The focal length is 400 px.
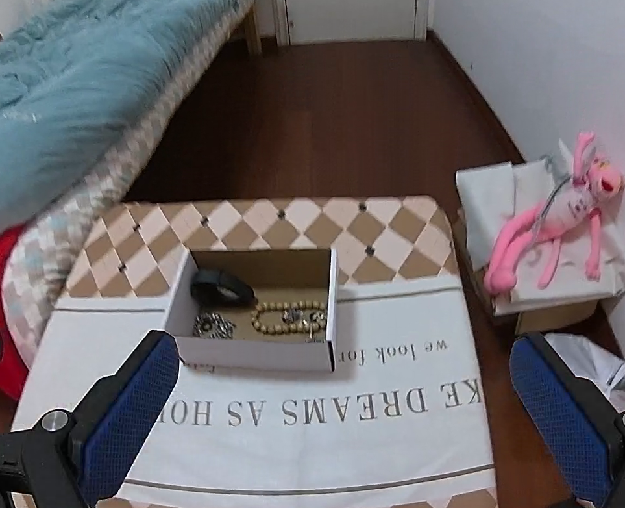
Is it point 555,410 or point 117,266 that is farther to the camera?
point 117,266

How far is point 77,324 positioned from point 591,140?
3.519 feet

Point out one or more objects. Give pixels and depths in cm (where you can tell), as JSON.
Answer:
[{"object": "bracelet", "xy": [282, 319]}, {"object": "chain", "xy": [214, 326]}, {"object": "black band", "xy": [220, 289]}, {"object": "pink plush toy", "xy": [555, 221], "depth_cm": 79.2}]

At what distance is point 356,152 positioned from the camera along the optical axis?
143.6cm

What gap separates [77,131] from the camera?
0.627 m

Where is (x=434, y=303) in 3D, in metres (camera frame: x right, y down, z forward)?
(0.147, 0.062, 0.470)

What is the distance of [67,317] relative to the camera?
19.56 inches

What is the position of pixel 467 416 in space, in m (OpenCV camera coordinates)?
(0.158, 0.173, 0.372)

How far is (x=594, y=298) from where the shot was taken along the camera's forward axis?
722 millimetres

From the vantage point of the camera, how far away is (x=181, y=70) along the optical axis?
106.6 cm

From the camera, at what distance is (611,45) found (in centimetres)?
61.7

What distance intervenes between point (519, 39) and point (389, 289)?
1.117 m

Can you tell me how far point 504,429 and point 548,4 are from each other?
112.9cm

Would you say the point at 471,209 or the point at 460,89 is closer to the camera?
the point at 471,209

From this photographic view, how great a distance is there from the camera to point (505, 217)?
2.872 feet

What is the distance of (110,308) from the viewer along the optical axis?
19.82 inches

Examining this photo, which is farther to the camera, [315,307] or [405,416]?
[315,307]

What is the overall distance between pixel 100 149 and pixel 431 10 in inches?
84.78
